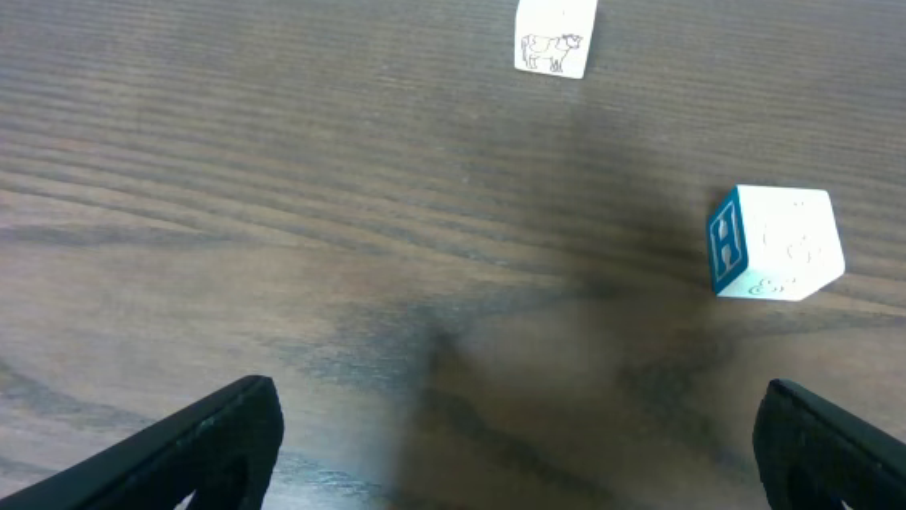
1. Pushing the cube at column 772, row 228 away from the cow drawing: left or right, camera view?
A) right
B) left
A
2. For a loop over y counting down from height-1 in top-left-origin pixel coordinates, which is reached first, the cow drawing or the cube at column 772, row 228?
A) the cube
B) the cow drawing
A
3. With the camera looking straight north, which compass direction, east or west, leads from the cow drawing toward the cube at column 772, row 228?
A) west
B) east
B
